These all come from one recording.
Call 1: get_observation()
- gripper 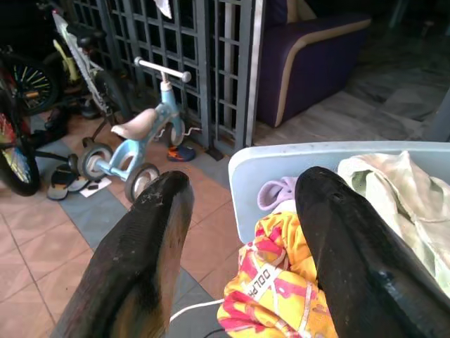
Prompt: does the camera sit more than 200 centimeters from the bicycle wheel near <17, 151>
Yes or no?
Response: No

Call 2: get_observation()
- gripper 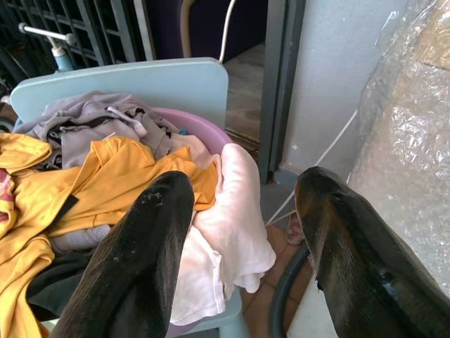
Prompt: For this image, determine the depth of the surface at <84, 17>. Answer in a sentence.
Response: The surface at <84, 17> has a depth from the camera of 114.0 centimeters.

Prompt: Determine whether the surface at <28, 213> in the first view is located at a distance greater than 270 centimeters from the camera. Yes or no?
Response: No

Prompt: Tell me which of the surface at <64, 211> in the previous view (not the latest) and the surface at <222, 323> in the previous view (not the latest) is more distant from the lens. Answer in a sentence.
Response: Of the surface at <64, 211> in the previous view (not the latest) and the surface at <222, 323> in the previous view (not the latest), the one with the larger depth is the surface at <64, 211> in the previous view (not the latest).

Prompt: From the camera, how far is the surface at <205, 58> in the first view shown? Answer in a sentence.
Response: From the lens, the surface at <205, 58> in the first view shown is about 116.3 centimeters away.

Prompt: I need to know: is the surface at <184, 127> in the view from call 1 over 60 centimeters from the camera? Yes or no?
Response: Yes

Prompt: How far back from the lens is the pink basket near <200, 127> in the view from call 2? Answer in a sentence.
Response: Seen from the camera, the pink basket near <200, 127> in the view from call 2 lies at a depth of 46.9 centimeters.

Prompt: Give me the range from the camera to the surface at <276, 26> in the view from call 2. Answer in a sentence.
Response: The surface at <276, 26> in the view from call 2 lies at roughly 76.3 centimeters from the camera.

